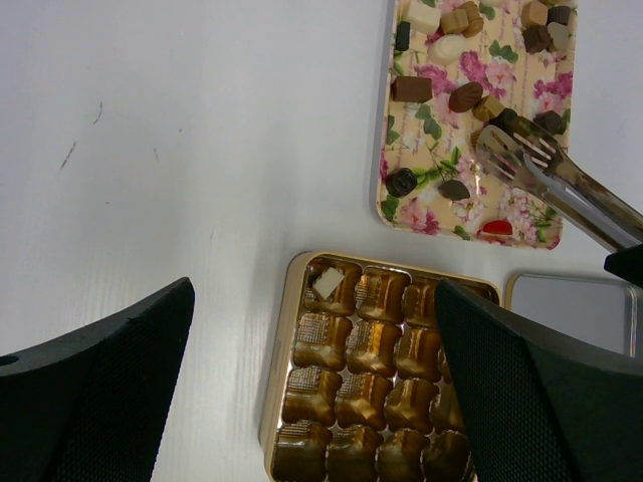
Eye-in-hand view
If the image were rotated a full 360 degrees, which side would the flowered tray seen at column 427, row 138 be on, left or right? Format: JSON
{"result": "right"}
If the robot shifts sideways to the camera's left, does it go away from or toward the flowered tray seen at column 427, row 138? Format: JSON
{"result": "away from"}
